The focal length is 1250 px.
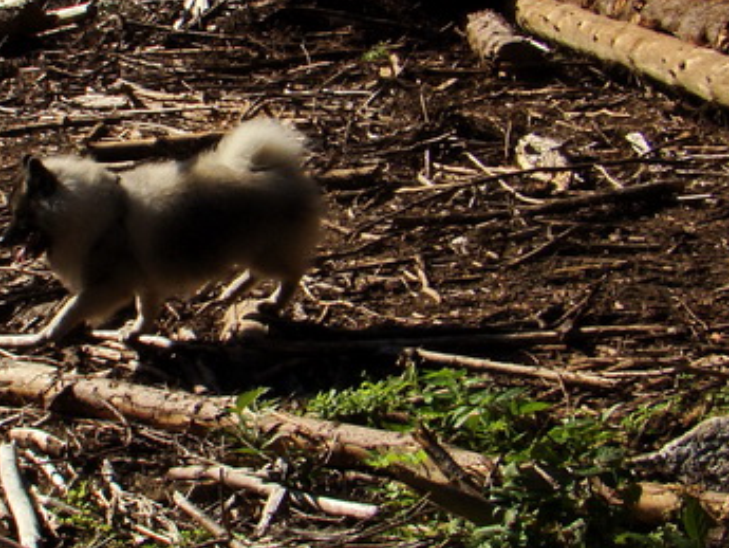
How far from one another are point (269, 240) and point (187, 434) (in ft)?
4.49

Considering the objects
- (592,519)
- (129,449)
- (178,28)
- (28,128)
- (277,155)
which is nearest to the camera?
(592,519)

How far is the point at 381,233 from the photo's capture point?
319 inches

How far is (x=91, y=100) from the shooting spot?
417 inches

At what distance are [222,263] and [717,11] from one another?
5353mm

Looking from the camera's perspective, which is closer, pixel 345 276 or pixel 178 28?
pixel 345 276

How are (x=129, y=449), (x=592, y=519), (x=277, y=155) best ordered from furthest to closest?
(x=277, y=155) → (x=129, y=449) → (x=592, y=519)

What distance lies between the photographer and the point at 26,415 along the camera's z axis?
19.7 feet

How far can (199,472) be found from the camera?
5.44 metres

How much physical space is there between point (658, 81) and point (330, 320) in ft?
14.4

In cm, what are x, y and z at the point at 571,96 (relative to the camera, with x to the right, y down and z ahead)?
(169, -148, 1065)

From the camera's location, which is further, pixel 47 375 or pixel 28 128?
pixel 28 128

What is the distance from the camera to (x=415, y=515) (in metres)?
5.07

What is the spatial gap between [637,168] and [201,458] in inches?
176

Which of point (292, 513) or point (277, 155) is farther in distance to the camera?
point (277, 155)

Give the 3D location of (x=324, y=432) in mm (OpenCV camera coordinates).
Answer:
(-182, 681, 5451)

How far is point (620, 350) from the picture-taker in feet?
21.1

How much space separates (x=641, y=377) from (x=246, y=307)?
7.81 ft

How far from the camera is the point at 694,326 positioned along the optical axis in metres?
6.61

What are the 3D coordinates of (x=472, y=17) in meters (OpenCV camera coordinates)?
(1.00, -2.43, 12.01)

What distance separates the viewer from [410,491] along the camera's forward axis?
5231 millimetres

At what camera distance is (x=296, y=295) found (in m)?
7.30

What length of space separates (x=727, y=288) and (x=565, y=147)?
245 cm
